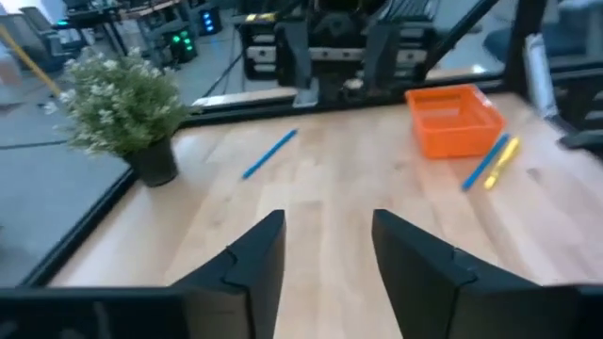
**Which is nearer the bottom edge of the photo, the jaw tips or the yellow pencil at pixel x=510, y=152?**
the jaw tips

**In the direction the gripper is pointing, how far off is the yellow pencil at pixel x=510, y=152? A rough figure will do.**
33 cm

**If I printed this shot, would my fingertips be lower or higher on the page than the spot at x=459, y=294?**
higher

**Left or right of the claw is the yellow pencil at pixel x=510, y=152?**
right

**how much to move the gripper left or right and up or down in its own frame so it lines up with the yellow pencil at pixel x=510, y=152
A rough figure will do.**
right: 29 cm, down: 7 cm

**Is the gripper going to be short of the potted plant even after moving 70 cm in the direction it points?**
no

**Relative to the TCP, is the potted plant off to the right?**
no

